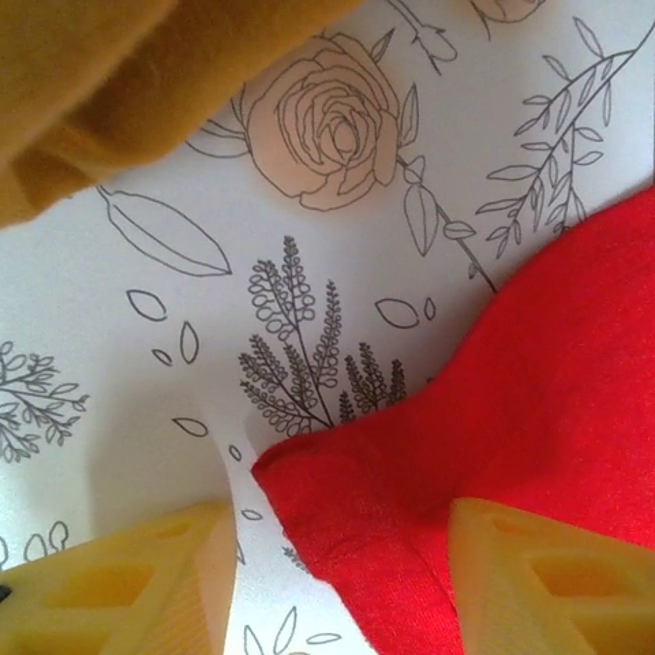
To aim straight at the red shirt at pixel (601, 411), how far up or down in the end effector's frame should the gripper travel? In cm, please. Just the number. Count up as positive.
0.7
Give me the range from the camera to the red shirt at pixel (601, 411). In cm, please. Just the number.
11.2
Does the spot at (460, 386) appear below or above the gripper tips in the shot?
above
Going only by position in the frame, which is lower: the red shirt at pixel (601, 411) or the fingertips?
the fingertips
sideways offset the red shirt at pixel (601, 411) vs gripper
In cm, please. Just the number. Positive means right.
5.5
